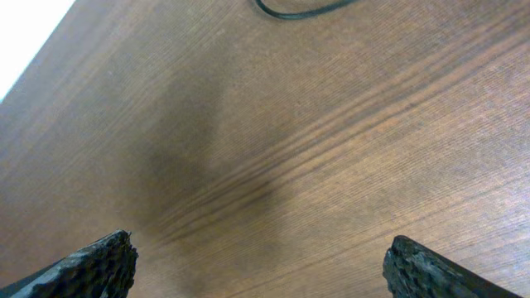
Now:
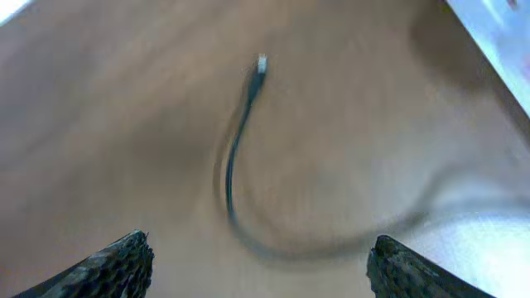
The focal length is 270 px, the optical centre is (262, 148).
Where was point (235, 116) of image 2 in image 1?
out of view
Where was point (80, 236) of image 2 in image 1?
[162, 44]
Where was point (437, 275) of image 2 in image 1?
on the gripper
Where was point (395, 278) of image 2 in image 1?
on the gripper
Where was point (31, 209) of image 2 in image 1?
[138, 34]
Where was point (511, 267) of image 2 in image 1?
out of view
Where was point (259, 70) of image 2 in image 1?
out of view
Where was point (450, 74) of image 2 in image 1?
out of view
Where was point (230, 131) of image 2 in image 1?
out of view
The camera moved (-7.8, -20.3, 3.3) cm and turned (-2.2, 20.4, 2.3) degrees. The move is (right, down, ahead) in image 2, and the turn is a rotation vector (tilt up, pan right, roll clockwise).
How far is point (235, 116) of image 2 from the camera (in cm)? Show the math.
Match in image 1: out of view, so can't triangulate
Estimated depth ≈ 20.9 cm
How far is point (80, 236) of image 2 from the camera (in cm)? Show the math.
Match in image 1: (162, 44)
Lens distortion: small
With the camera's turn undone = (162, 44) rotated by (2.2, -20.4, -2.3) degrees = (20, 12)
Parallax in y = 12 - 236 = -224 px
Pixels from centre = 12 - 148 = -136 px
Depth = (focal length * move down - pixels from centre * move ahead) / parallax = (270 * (-20.3) - (-136) * 3.3) / (-224) = (-5481 - (-448.8)) / (-224) = -5032.2 / (-224) = 22.5 cm
